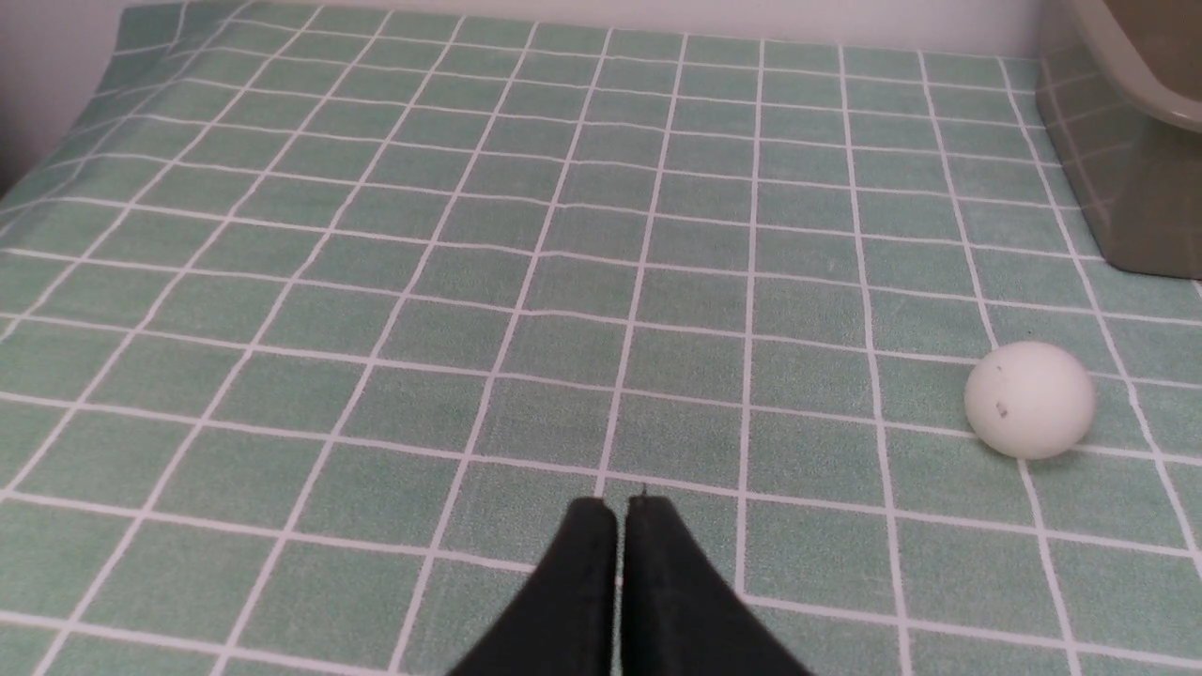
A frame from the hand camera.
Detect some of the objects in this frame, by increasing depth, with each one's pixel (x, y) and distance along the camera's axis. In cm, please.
- white ball: [1024, 400]; 28.2 cm
- brown plastic bin: [1119, 88]; 31.0 cm

